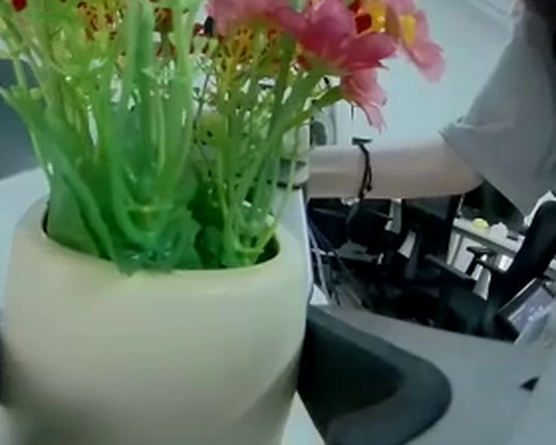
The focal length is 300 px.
Say the depth of the pot located at x=151, y=358.
A. 0.056 metres
B. 0.087 metres
C. 0.135 metres
A
I want the one farther from the camera, pixel x=78, y=404 or pixel x=0, y=209.
A. pixel x=0, y=209
B. pixel x=78, y=404
A
Between pixel x=352, y=279 and pixel x=138, y=412, which is nearer the lens?
A. pixel x=138, y=412
B. pixel x=352, y=279
A
What's the distance to pixel x=324, y=410 from the camera position?
A. 0.085 metres
B. 0.044 metres
C. 0.163 metres
D. 0.315 metres
A
Depth ordering question: pixel x=344, y=229 in front of pixel x=417, y=241 relative to the camera?
A. Yes
B. No
B
Distance, pixel x=324, y=410 to the pot located at x=151, y=358?
A. 0.031 metres
B. 0.054 metres
B
